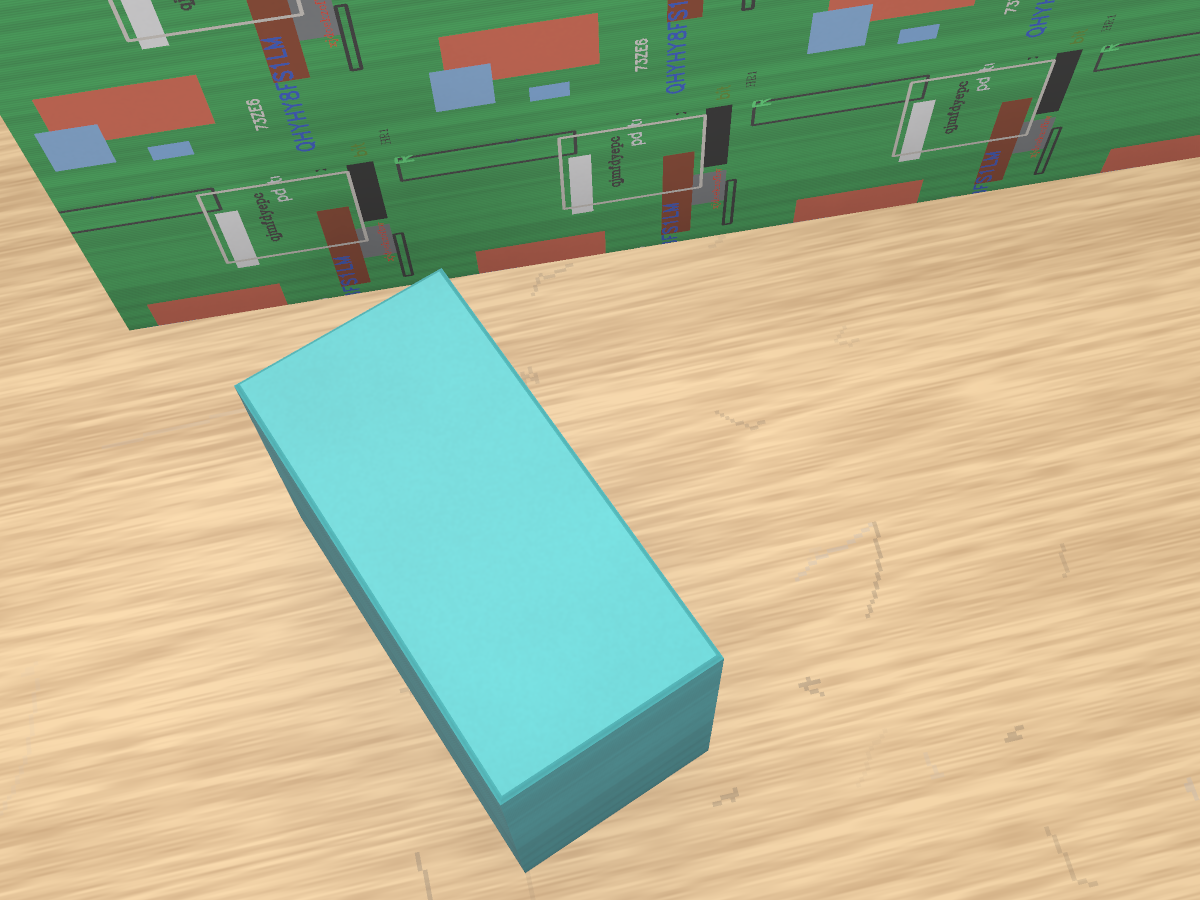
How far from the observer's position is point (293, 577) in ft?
0.92

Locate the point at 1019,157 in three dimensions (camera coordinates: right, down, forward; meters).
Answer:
(0.079, -0.055, 0.300)

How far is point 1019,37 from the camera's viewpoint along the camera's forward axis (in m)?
0.27

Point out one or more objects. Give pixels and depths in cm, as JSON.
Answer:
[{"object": "box", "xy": [488, 566], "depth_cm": 22.2}]

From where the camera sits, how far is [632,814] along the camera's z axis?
26.1cm

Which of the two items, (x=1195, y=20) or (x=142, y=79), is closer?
(x=142, y=79)

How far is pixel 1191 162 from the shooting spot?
0.31 meters

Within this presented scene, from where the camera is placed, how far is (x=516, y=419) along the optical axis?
0.23m

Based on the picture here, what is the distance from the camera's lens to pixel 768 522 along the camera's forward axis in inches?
11.09

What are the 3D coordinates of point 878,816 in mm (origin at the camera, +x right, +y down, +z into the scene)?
(46, 60, 260)

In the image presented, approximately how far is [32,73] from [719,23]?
0.10m

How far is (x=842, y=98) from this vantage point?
0.27 metres

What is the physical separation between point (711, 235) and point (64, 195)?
11.9 centimetres

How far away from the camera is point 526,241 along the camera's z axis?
0.971 feet

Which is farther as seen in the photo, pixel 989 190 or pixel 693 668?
pixel 989 190

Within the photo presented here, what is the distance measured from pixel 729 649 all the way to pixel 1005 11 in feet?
0.38

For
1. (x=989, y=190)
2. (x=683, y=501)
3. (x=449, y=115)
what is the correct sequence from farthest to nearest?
1. (x=989, y=190)
2. (x=683, y=501)
3. (x=449, y=115)

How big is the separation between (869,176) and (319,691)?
0.14 m
